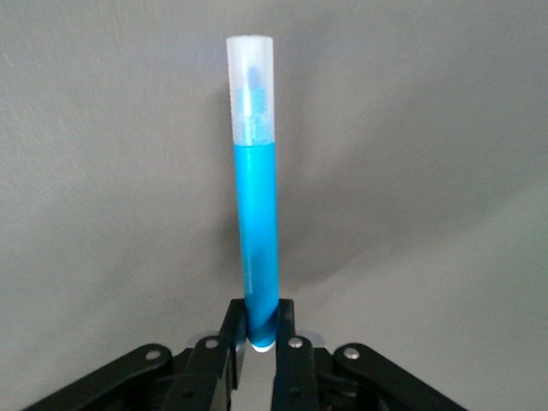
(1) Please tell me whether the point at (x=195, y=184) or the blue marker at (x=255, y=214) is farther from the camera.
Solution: the point at (x=195, y=184)
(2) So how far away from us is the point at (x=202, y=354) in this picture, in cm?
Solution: 11.4 cm
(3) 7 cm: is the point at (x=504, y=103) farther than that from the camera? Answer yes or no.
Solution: yes
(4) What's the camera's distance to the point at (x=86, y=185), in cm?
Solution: 15.4 cm
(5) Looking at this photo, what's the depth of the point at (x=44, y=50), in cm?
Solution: 13.1 cm
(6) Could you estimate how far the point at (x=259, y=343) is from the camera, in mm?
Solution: 149 mm
